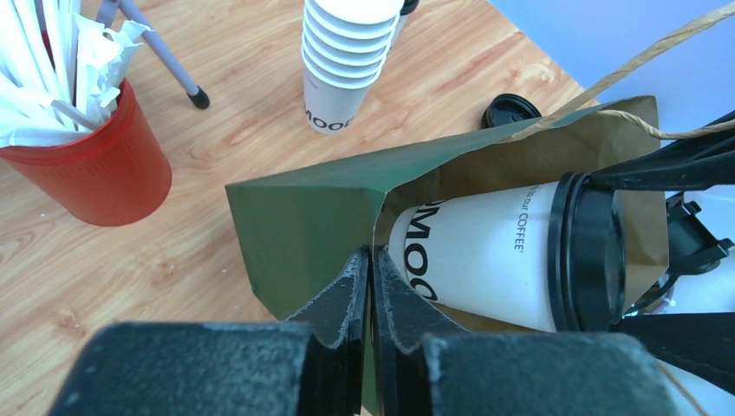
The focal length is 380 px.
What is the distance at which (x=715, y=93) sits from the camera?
58.9 cm

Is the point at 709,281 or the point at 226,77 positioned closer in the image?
the point at 226,77

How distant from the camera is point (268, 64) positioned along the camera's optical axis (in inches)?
20.04

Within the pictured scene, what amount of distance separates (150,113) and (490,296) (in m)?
0.438

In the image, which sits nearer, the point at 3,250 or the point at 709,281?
the point at 3,250

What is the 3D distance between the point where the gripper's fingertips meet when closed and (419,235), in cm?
8.0

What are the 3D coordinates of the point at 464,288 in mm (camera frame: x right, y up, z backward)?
(48, -41, -201)

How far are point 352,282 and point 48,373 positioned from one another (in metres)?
0.378

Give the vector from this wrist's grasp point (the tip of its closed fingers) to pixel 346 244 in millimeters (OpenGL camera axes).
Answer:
(-10, 3, -10)

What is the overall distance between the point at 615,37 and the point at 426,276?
0.654 m

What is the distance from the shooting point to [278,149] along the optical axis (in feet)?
1.524

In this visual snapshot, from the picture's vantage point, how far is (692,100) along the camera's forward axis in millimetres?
616

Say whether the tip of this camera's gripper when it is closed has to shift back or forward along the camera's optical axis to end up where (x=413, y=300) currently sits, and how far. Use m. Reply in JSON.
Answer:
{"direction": "back", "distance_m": 0.056}

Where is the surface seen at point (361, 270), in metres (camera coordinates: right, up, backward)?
(-0.004, -0.018, -0.117)

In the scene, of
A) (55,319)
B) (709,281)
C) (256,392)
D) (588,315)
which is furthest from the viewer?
(709,281)

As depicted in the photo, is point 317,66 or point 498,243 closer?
point 498,243

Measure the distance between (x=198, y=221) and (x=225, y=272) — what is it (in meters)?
0.065

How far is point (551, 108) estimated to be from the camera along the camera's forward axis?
2.042ft

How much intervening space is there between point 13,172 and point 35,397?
0.223 m

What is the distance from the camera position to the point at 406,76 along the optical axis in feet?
1.856

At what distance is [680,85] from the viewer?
0.613 meters

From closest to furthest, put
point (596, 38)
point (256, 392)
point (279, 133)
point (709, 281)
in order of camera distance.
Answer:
point (256, 392), point (279, 133), point (709, 281), point (596, 38)

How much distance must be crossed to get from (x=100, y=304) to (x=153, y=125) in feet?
0.678

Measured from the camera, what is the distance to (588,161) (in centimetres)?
24.1

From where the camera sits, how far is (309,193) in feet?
0.564

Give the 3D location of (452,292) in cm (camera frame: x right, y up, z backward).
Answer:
(4.4, -4.5, -20.8)

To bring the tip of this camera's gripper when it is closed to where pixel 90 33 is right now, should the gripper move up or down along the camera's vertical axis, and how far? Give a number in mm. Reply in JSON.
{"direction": "up", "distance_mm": 122}
